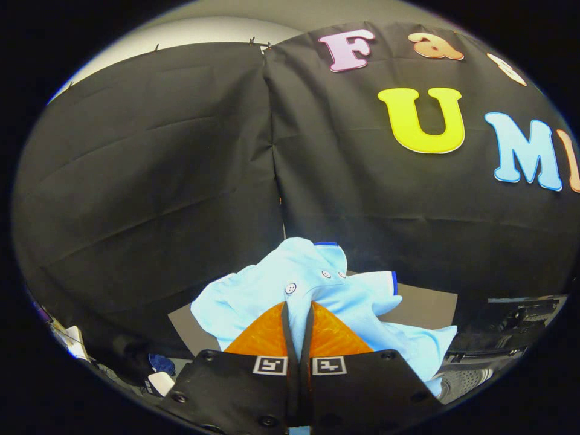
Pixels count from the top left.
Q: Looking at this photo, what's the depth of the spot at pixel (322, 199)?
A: The scene depth at the spot at pixel (322, 199) is 0.815 metres.
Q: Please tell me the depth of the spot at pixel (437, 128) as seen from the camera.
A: The distance from the camera to the spot at pixel (437, 128) is 0.480 metres.
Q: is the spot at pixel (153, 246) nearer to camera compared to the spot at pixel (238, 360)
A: no
